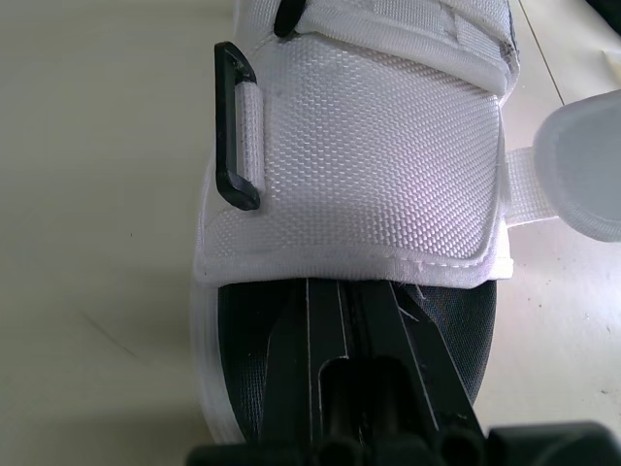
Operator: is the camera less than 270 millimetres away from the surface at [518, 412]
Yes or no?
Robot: yes
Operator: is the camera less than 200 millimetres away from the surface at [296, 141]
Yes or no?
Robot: yes
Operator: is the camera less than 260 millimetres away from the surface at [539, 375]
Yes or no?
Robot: yes
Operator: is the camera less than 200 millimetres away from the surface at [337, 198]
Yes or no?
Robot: yes
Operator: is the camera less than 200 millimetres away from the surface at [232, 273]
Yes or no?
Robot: yes
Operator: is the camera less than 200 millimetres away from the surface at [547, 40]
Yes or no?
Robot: no
